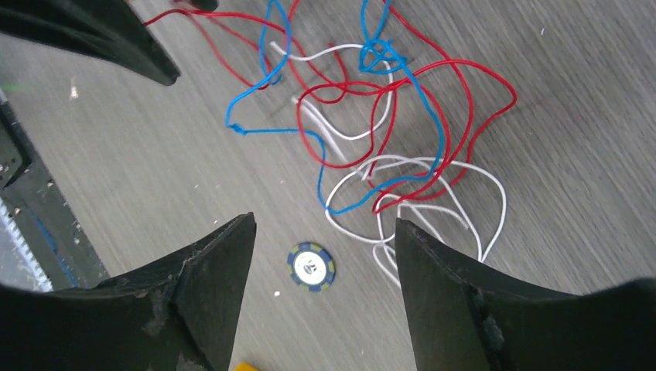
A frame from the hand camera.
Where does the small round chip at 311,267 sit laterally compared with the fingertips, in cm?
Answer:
1.1 centimeters left, more or less.
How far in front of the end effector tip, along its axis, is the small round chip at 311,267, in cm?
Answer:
3.4 centimeters along the approach axis.
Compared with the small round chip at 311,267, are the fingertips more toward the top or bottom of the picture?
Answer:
The fingertips are nearer the top of the picture than the small round chip at 311,267.
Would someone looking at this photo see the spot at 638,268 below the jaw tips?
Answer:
Yes.
